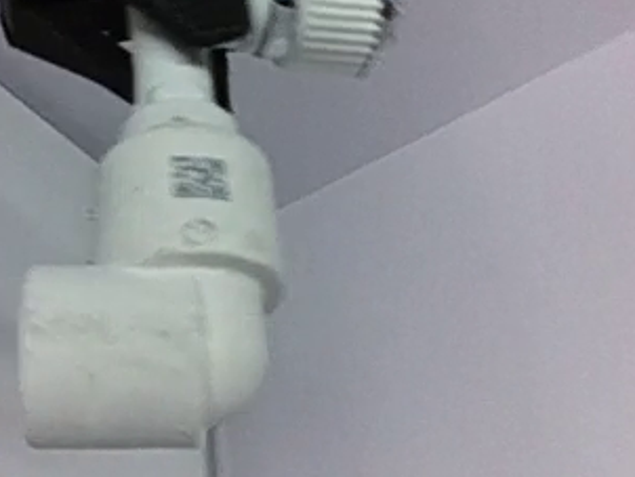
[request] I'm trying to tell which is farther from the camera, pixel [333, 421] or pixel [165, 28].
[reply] Pixel [333, 421].
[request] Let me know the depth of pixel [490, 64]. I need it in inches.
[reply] 34.5 inches.
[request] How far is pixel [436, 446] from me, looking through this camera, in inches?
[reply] 29.2 inches.
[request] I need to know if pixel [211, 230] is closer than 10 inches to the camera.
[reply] Yes.
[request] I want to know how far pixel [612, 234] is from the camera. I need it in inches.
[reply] 29.7 inches.
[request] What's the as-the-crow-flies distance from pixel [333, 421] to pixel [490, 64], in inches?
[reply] 18.7 inches.
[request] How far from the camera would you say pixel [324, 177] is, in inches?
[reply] 39.4 inches.
